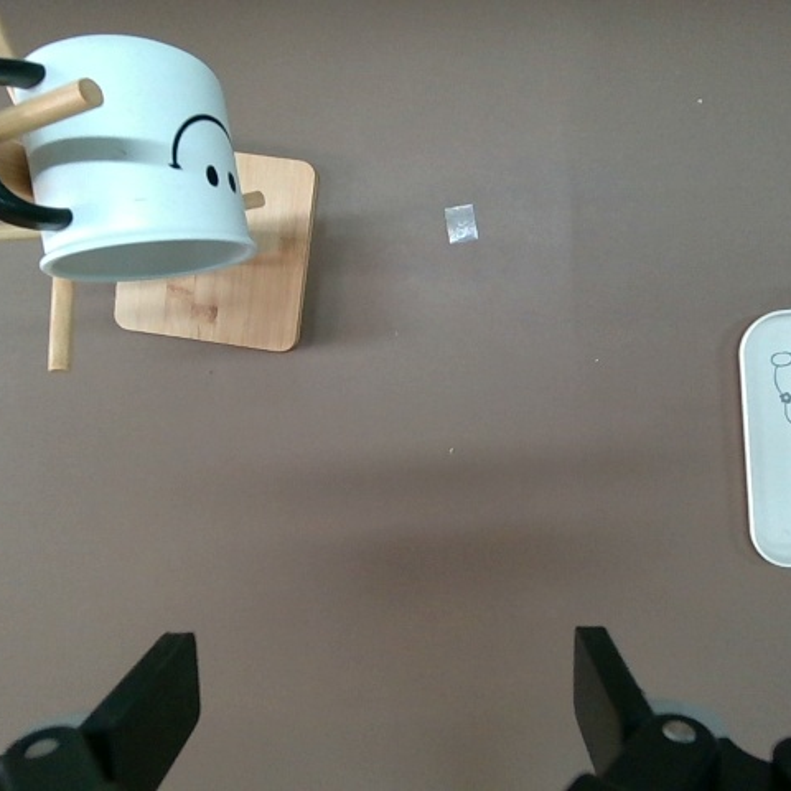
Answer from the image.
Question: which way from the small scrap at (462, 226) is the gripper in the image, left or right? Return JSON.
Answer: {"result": "left"}

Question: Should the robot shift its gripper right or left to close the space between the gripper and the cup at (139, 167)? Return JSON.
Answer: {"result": "left"}

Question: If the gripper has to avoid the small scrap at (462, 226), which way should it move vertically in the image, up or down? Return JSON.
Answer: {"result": "down"}

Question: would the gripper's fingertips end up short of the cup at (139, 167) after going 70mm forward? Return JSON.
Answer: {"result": true}

